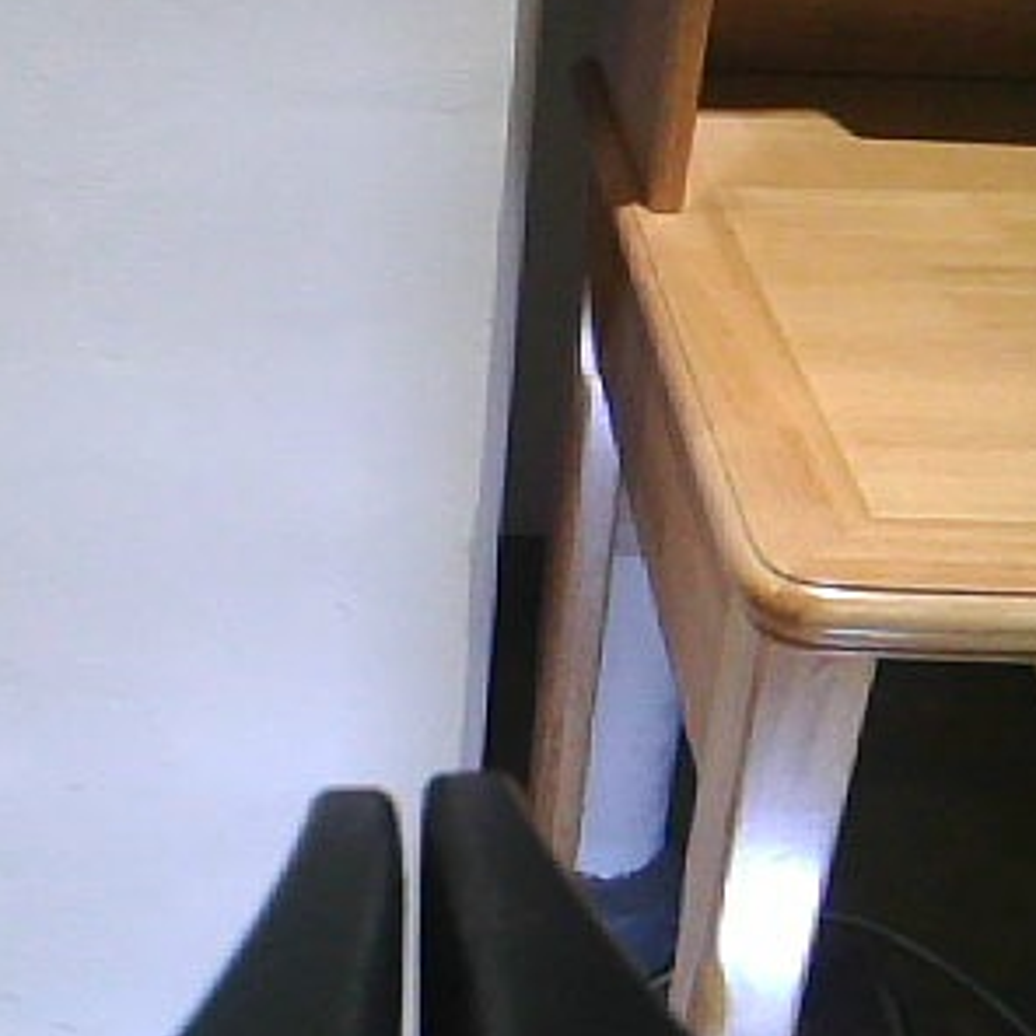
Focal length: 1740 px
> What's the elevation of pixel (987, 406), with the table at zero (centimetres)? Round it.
0 centimetres.
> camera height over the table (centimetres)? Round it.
30 centimetres.
